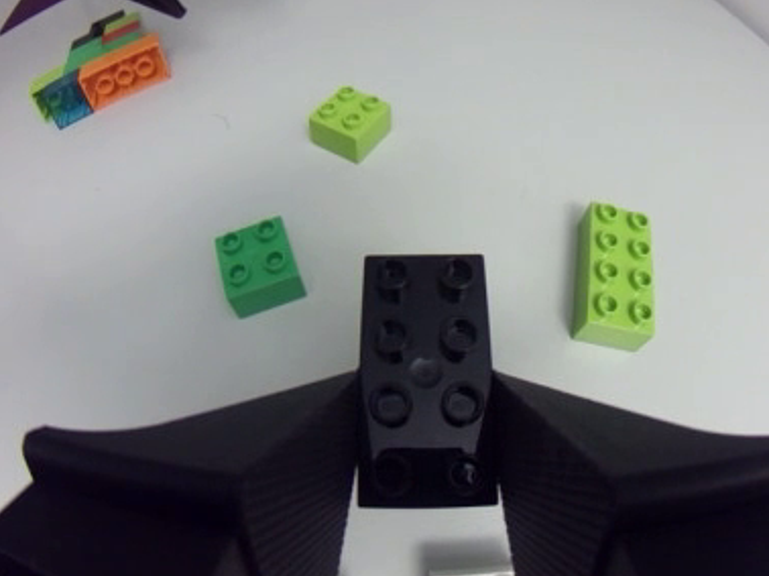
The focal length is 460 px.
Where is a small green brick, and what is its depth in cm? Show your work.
Pixel: (350, 123)
Edge pixels: (326, 147), (375, 98)
Size in the image = √((375 - 326)² + (147 - 98)²) = 69 px
Actual size ≈ 3.5 cm
Distance = focal length · actual size / size in the image = 460 · 3.5 / 69 = 23.3 cm
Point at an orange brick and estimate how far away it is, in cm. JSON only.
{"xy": [129, 70], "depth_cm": 24.5}
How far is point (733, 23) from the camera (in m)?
0.397
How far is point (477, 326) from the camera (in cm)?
10.6
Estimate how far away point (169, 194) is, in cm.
21.6
